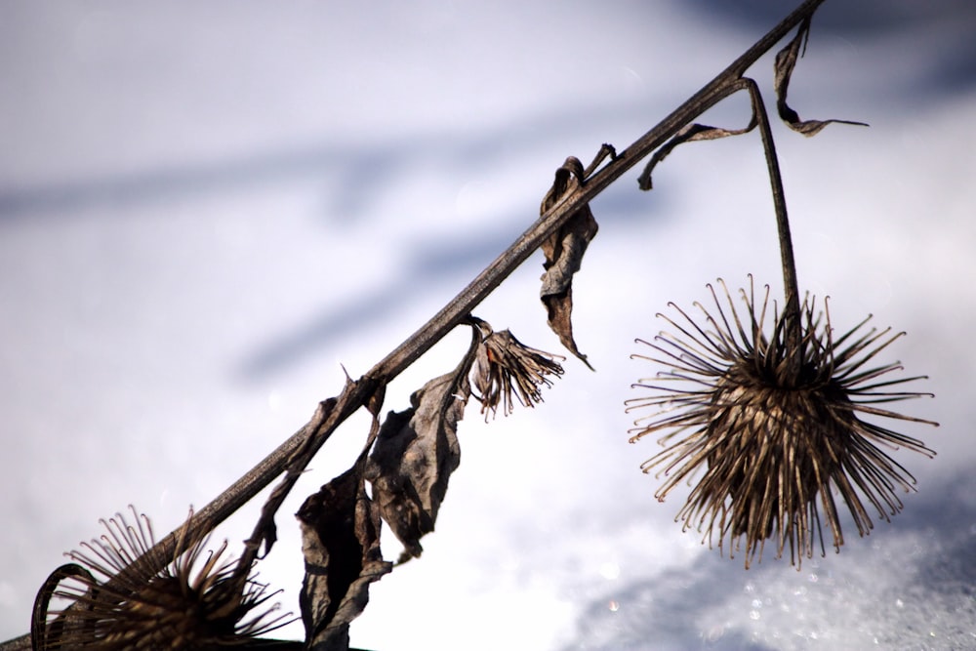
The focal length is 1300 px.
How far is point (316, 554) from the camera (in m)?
0.134
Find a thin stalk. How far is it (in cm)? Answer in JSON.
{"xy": [784, 237], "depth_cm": 13.4}
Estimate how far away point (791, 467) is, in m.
0.130
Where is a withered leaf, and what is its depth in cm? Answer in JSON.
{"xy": [421, 455], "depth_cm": 13.8}
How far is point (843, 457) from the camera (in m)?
0.134
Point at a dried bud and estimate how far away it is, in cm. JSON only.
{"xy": [511, 373], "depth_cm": 14.2}
